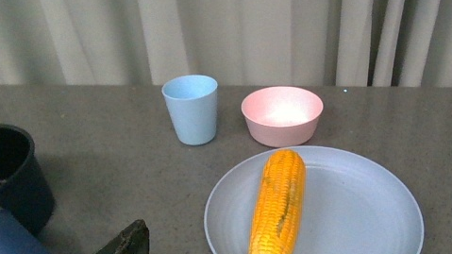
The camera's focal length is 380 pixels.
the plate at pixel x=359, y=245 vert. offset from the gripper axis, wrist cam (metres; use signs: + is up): -0.21
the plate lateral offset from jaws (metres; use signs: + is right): +0.08
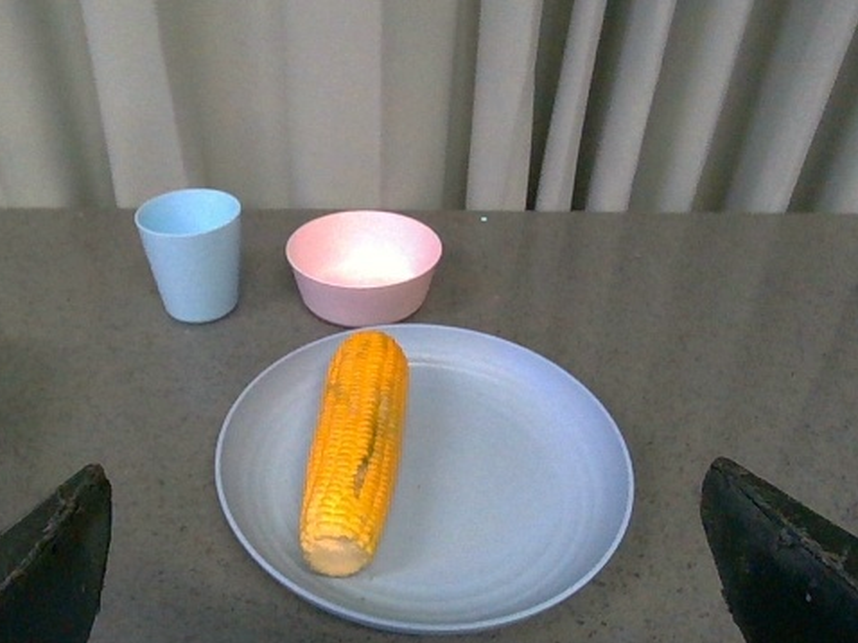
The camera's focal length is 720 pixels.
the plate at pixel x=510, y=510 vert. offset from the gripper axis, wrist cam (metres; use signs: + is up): -0.21
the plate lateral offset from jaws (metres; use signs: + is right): +0.08
